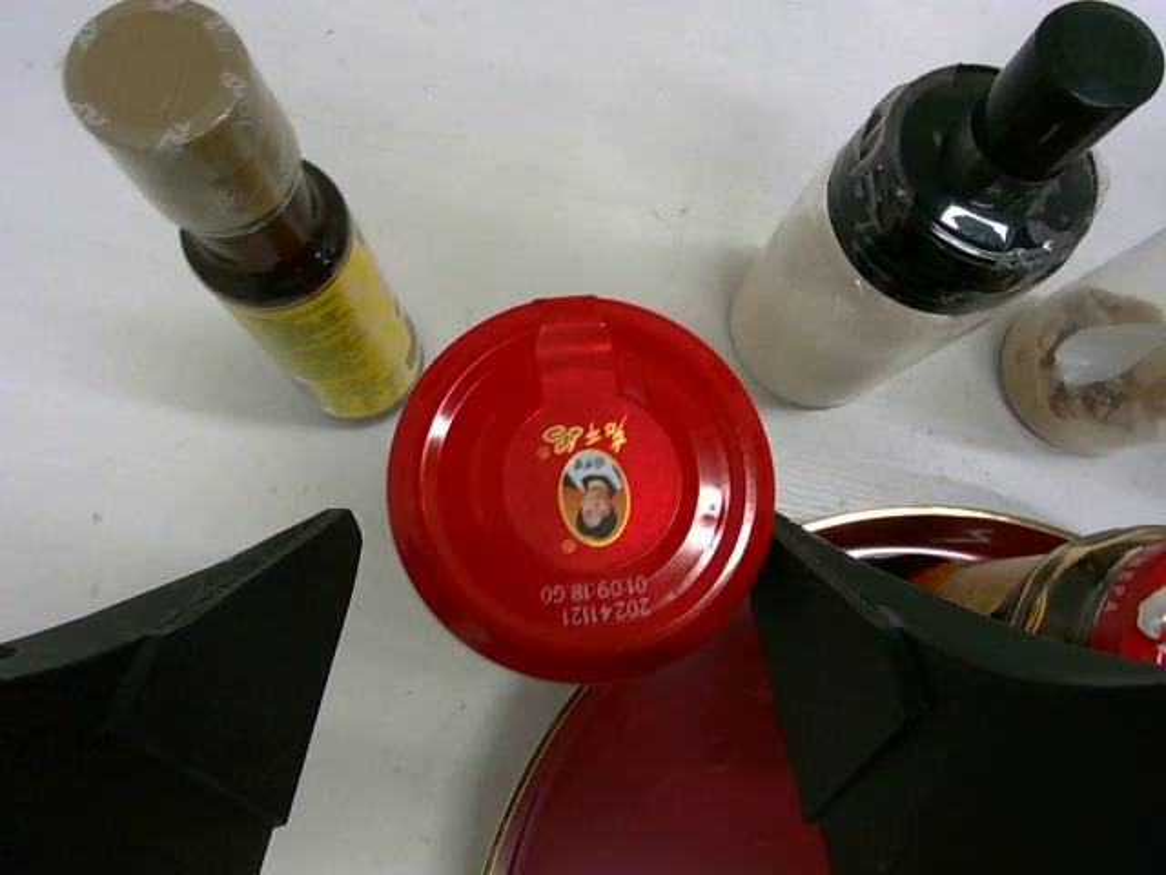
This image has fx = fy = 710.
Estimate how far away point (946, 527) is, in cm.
23.6
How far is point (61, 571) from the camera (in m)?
0.236
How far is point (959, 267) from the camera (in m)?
0.165
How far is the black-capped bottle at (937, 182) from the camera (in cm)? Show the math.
Real size ≈ 5.8 cm
Edges: (882, 100), (1015, 297)
Size in pixels = √((1015 − 882)² + (297 − 100)²) = 238 px
Distance from the camera = focal length × real size / size in pixels = 710 × 5.8 / 238 = 17.3 cm
